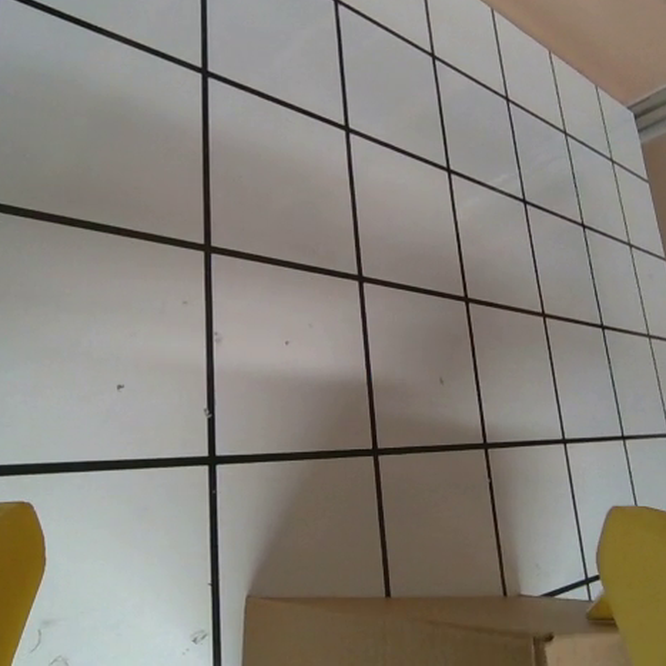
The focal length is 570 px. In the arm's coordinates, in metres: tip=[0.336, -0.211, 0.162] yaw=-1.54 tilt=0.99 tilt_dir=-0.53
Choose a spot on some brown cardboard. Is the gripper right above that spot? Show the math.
Brown cardboard: pixel (472, 631)
Where the gripper would land: (57, 523)
Error right in the image ~ 0.083 m
Error up in the image ~ -0.029 m
Image right, in the arm's axes = (cos(yaw), sin(yaw)) = (cos(-1.54), sin(-1.54)) = (0.031, -1.000)
Image up, in the arm's axes = (-sin(yaw), cos(yaw)) = (1.000, 0.031)
Move = error right * image right + error up * image up = 0.083 * (0.031, -1.000) + (-0.029) * (1.000, 0.031) = (-0.026, -0.084) m
Target = tip + move = (0.336, -0.211) + (-0.026, -0.084) = (0.310, -0.295) m
Length of the move = sqrt((-0.026)**2 + (-0.084)**2) = 0.088 m
Lined up (within 0.02 m)? 0.088 >= 0.02, so no
